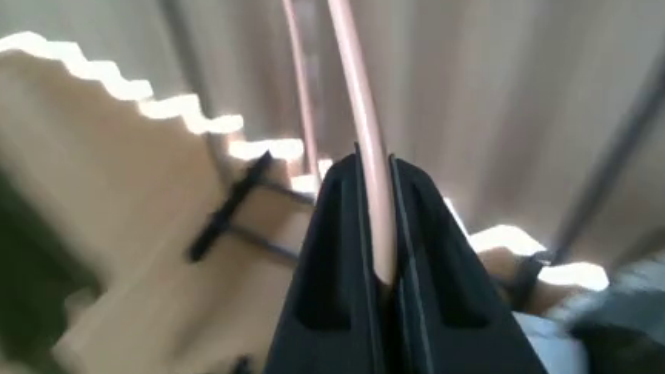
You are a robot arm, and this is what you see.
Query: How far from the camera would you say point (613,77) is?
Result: about 28.7 inches
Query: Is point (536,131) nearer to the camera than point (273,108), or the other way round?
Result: point (536,131)
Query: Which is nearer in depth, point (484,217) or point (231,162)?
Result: point (484,217)
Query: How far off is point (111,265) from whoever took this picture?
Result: about 48.7 inches
